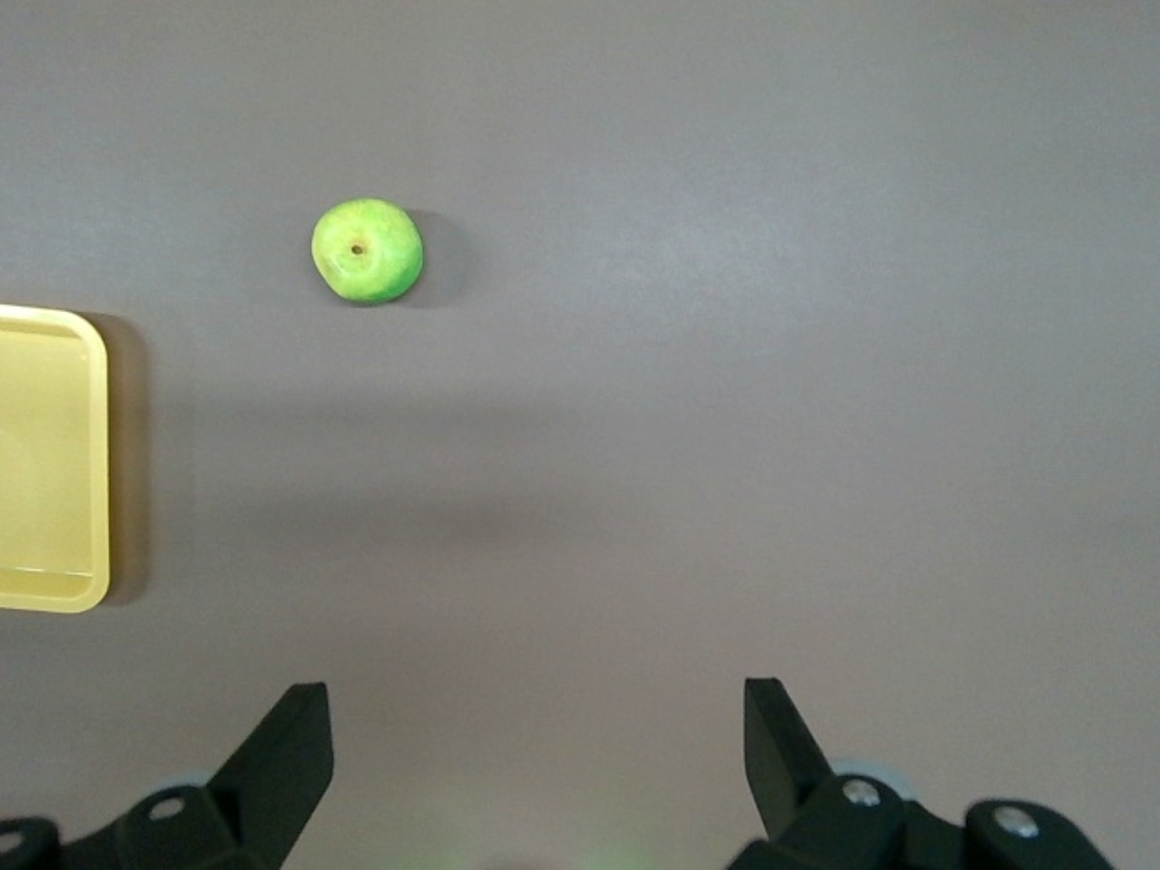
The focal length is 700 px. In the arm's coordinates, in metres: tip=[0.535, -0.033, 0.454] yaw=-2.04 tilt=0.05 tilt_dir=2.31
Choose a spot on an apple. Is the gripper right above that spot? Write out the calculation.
Apple: pixel (367, 252)
Where the gripper would land: (575, 423)
Gap right in the picture ~ -0.156 m
Gap up in the picture ~ 0.141 m
Picture right, in the arm's axes = (cos(yaw), sin(yaw)) = (cos(-2.04), sin(-2.04)) = (-0.452, -0.892)
Picture up, in the arm's axes = (-sin(yaw), cos(yaw)) = (0.892, -0.452)
Move = gap right * picture right + gap up * picture up = -0.156 * (-0.452, -0.892) + 0.141 * (0.892, -0.452) = (0.196, 0.075) m
New position = tip + move = (0.535, -0.033) + (0.196, 0.075) = (0.731, 0.042) m
Distance to move = sqrt(0.196**2 + 0.075**2) = 0.210 m
Lined up (within 0.02 m)? 0.210 >= 0.02, so no
